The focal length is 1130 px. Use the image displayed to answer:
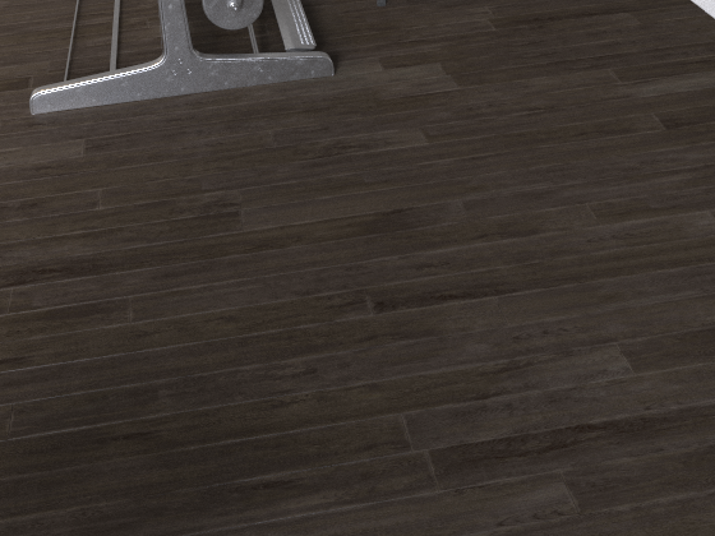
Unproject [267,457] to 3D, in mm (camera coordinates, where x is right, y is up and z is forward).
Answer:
(-171, -356, 2213)

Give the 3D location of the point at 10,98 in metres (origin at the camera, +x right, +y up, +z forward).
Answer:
(-1.14, 0.55, 3.68)

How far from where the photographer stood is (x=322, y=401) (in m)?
2.34

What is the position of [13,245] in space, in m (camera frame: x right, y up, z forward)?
(-0.88, 0.06, 2.91)

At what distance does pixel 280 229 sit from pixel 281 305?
334 mm

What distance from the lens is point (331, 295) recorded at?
2.64m

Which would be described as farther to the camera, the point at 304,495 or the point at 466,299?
the point at 466,299

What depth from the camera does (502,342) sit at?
2.45 m

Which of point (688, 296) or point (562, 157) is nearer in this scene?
point (688, 296)

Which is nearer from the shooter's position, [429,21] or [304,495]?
[304,495]

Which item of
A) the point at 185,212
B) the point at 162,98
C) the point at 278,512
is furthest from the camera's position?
the point at 162,98

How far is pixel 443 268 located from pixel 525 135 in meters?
0.71

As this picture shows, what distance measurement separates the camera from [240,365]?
245 cm

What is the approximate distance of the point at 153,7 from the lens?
4312mm

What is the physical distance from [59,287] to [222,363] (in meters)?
0.53

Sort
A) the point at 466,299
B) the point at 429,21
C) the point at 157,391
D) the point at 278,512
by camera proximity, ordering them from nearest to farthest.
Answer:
the point at 278,512 → the point at 157,391 → the point at 466,299 → the point at 429,21

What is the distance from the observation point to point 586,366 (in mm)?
2373

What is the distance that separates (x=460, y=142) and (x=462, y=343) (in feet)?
3.03

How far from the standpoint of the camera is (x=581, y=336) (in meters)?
2.46

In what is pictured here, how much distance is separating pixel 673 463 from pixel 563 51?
6.25ft

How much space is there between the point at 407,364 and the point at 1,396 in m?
0.85

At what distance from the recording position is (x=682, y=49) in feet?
12.0

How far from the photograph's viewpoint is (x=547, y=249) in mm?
2735
